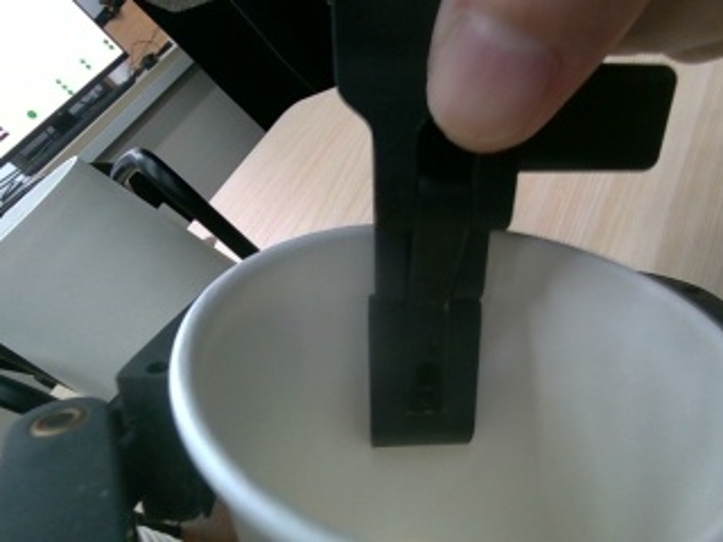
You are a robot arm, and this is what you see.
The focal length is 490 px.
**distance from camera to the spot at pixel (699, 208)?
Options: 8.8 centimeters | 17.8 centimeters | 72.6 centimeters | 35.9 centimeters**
17.8 centimeters

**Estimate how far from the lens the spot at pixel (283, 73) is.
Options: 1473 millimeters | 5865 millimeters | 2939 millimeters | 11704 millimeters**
1473 millimeters

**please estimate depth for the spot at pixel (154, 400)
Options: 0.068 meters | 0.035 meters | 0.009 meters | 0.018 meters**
0.068 meters

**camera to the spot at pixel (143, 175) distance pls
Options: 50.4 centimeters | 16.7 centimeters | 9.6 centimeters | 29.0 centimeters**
16.7 centimeters

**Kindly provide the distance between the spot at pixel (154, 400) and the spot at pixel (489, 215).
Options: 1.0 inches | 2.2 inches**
2.2 inches

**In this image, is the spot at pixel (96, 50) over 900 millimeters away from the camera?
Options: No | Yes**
Yes

